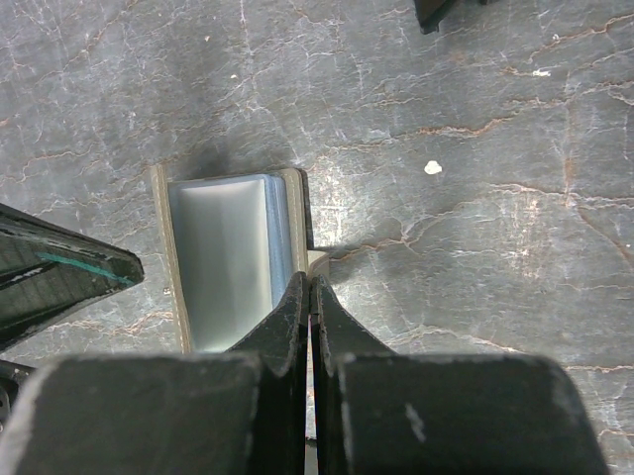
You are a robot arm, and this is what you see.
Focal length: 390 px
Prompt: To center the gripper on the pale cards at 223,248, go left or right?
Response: left

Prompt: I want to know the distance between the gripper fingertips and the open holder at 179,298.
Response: 102 mm

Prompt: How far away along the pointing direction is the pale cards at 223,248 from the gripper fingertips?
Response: 43 mm

